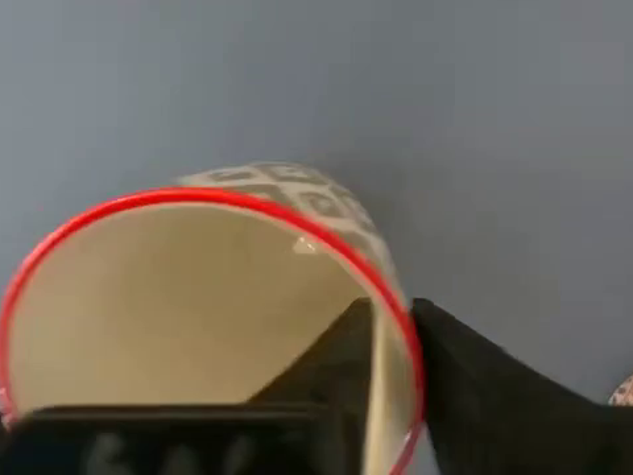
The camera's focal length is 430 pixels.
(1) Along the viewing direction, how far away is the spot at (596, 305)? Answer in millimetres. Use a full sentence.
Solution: From the viewpoint of this photo, the spot at (596, 305) is 183 millimetres away.
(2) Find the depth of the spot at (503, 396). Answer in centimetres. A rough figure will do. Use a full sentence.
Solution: The spot at (503, 396) has a depth from the camera of 6 centimetres.
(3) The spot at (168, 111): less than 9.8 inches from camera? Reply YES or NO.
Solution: YES
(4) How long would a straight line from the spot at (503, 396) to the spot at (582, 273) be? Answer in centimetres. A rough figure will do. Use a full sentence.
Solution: The vector from the spot at (503, 396) to the spot at (582, 273) has a length of 15 centimetres.
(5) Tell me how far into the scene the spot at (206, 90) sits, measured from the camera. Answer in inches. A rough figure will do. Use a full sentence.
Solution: The spot at (206, 90) appears at a camera distance of 7 inches.
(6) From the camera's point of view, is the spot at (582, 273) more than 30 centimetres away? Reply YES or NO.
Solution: NO
